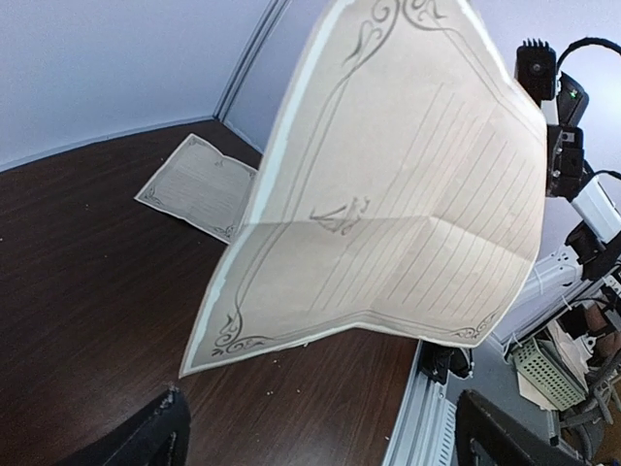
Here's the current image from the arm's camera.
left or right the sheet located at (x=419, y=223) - Right
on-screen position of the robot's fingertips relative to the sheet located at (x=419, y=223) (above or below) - Below
